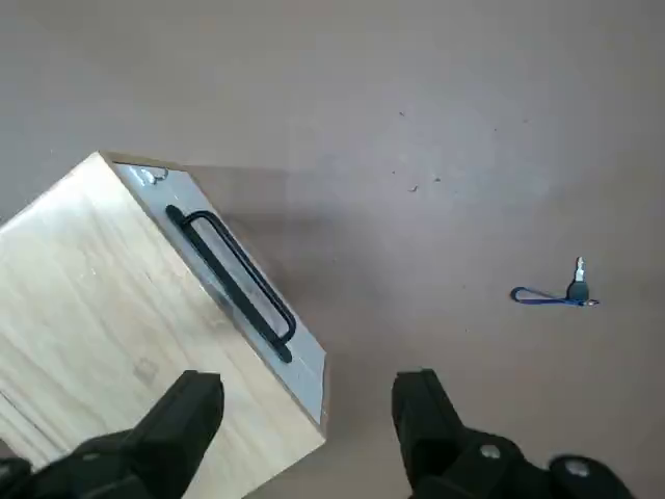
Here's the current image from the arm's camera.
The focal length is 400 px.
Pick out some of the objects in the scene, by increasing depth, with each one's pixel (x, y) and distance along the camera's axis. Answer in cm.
wooden box: [122, 279], 37.2 cm
key with blue cord: [578, 291], 57.5 cm

